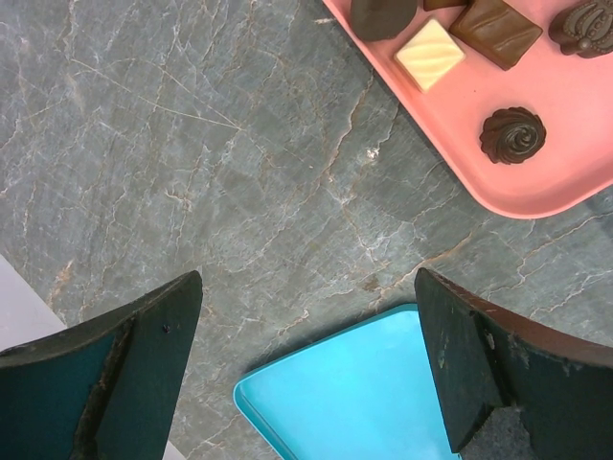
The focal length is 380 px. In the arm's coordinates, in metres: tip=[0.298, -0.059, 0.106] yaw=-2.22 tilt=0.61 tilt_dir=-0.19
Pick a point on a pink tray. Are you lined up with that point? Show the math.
Pink tray: pixel (562, 88)
Where the gripper would land if lowered vertically: (354, 212)
Gap right in the image ≈ 0.100 m
Gap up in the image ≈ 0.072 m
Image right, in the arm's axes = (cos(yaw), sin(yaw)) = (cos(-2.22), sin(-2.22)) = (-0.605, -0.797)
Image up, in the arm's axes = (-sin(yaw), cos(yaw)) = (0.797, -0.605)
Move = gap right · image right + gap up · image up = 0.100 · (-0.605, -0.797) + 0.072 · (0.797, -0.605) = (-0.003, -0.123) m
Goal = tip + move = (0.298, -0.059) + (-0.003, -0.123) = (0.295, -0.182) m
Distance to move = √((-0.003)² + (-0.123)²) = 0.123 m
Lined up (within 0.02 m)? 0.123 ≥ 0.02, so no
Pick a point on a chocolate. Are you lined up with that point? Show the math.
Chocolate: pixel (513, 133)
Where the gripper would land if lowered vertically: (354, 212)
Gap right in the image ≈ 0.079 m
Gap up in the image ≈ 0.051 m
Image right, in the arm's axes = (cos(yaw), sin(yaw)) = (cos(-2.22), sin(-2.22)) = (-0.605, -0.797)
Image up, in the arm's axes = (-sin(yaw), cos(yaw)) = (0.797, -0.605)
Move = gap right · image right + gap up · image up = 0.079 · (-0.605, -0.797) + 0.051 · (0.797, -0.605) = (-0.007, -0.094) m
Goal = tip + move = (0.298, -0.059) + (-0.007, -0.094) = (0.291, -0.153) m
Distance to move = √((-0.007)² + (-0.094)²) = 0.094 m
Lined up (within 0.02 m)? 0.094 ≥ 0.02, so no
